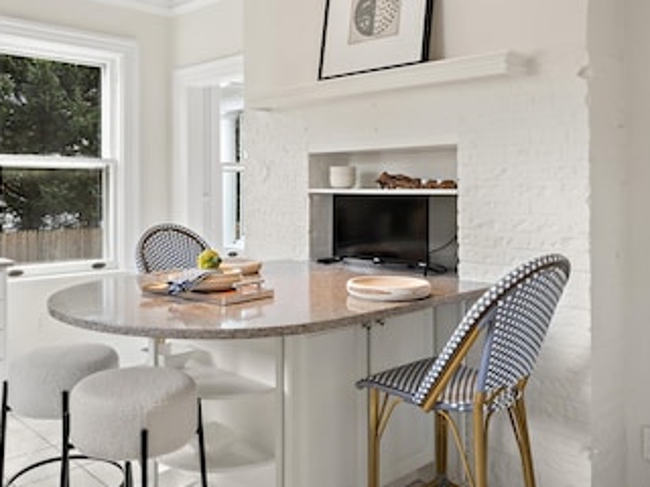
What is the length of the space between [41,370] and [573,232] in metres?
1.96

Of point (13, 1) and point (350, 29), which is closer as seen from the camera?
point (350, 29)

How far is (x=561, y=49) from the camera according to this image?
2.71 m

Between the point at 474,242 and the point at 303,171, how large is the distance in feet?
3.47

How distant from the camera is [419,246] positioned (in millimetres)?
3316

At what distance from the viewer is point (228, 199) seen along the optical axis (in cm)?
516

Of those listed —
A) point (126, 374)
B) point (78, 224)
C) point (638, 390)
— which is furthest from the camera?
point (78, 224)

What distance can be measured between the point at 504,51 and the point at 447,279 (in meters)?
0.93

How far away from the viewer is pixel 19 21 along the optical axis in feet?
13.4

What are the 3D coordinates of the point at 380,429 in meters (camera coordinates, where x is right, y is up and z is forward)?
(0.19, -0.64, 2.38)

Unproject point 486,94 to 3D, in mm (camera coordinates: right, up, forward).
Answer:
(645, 604, 2922)

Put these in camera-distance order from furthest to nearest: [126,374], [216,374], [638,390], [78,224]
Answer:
[78,224] > [638,390] > [216,374] > [126,374]

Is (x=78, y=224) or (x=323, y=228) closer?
(x=323, y=228)

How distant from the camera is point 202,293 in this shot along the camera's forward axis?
2.26m

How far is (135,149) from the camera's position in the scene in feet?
15.5

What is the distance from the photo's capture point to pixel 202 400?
2.29m

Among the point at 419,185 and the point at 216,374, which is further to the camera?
the point at 419,185

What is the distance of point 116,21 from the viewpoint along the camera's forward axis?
4.63 metres

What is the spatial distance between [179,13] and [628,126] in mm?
3236

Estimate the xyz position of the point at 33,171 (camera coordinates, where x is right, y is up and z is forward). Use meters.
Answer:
(-1.90, 0.47, 4.33)

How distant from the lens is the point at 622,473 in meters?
2.88

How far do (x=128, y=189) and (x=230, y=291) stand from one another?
2711 millimetres

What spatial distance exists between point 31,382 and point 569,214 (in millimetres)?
2013
